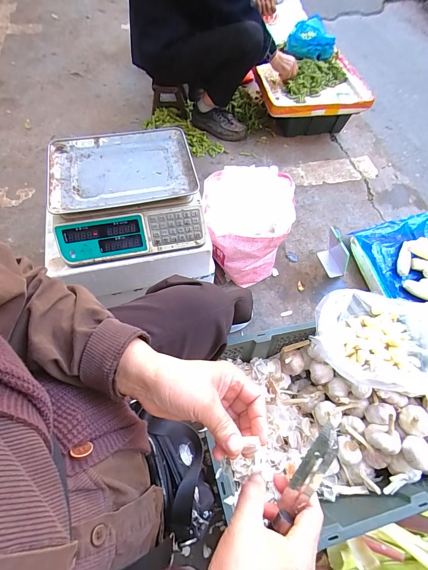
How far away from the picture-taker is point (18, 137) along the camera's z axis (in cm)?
127.2

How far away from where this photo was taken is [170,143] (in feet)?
2.468

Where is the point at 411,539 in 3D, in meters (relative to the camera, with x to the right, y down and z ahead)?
(0.384, 0.494, 0.567)

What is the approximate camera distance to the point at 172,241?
2.264ft

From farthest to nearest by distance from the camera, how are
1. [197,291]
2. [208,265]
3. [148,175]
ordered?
[208,265], [148,175], [197,291]

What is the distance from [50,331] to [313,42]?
66.48 inches

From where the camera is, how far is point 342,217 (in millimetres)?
1184

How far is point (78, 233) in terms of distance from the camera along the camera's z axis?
64.5 cm

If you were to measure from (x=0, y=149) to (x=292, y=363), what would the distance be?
143.3 centimetres

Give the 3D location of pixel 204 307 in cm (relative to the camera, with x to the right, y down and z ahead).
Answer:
(-1.3, 3.3, 42.3)

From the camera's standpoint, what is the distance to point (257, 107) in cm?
147.3

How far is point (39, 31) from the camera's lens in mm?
1780

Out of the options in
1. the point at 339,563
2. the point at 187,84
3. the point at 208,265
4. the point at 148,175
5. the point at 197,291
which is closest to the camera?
the point at 197,291

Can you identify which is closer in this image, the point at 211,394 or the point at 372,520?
the point at 211,394

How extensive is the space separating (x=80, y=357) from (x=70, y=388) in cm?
4.2

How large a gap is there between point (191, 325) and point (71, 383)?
0.550 feet

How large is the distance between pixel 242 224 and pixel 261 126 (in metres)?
0.849

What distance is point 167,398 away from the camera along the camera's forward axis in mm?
259

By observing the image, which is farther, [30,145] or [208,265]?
[30,145]

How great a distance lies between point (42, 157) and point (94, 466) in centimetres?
130.6

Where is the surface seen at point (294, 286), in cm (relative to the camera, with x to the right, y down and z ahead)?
(27.3, 0.6, 99.7)

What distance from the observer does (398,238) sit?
3.505 ft

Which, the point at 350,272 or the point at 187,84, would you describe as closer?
the point at 350,272
